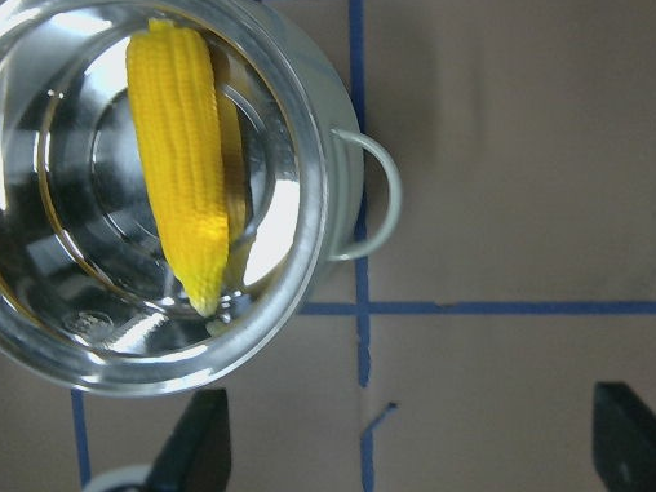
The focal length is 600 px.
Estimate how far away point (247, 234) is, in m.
0.400
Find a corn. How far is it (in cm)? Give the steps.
Location: (172, 92)
Edges: (161, 21), (206, 315)
Span in pixels = √((206 - 161)² + (315 - 21)²) = 297 px
Real span ≈ 18.2 cm
Depth = focal length · real span / span in pixels = 600 · 18.2 / 297 = 36.8 cm
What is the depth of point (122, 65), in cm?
39.1
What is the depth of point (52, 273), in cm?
38.2
